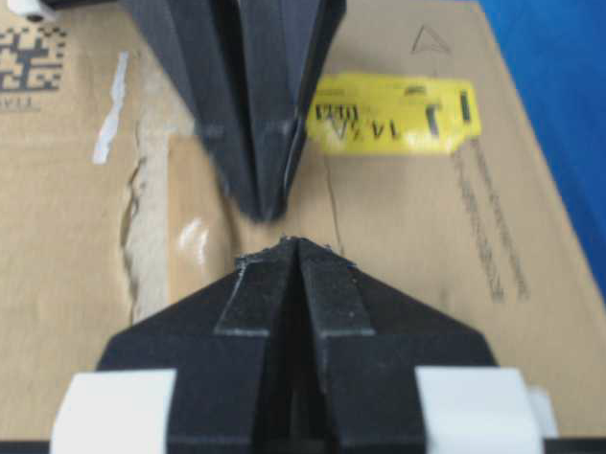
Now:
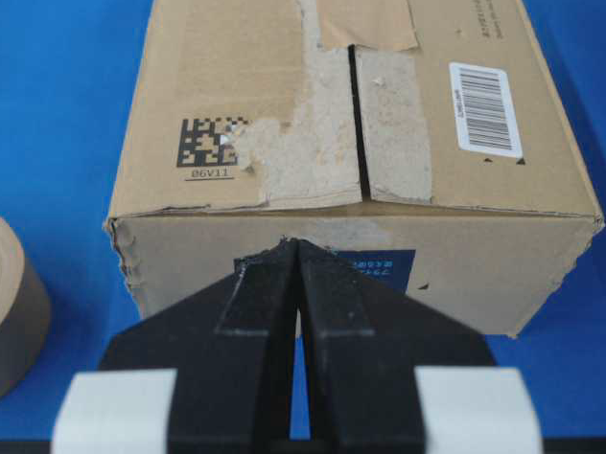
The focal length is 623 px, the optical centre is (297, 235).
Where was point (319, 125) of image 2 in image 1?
out of view
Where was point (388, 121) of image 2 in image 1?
out of view
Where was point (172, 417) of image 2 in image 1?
on the gripper
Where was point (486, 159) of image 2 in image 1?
out of view
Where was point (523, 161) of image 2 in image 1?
out of view
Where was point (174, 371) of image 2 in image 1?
on the gripper
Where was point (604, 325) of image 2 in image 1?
out of view
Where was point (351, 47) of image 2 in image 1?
hidden
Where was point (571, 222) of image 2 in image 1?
out of view
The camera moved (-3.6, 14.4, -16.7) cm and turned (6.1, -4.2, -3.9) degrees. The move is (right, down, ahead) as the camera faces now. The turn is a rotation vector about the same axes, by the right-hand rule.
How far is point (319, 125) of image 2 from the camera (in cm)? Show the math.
Same point in image 1: out of view, so can't triangulate
Depth ≈ 27.8 cm
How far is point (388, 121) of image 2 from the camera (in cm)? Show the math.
Same point in image 1: out of view, so can't triangulate
Depth ≈ 28.1 cm
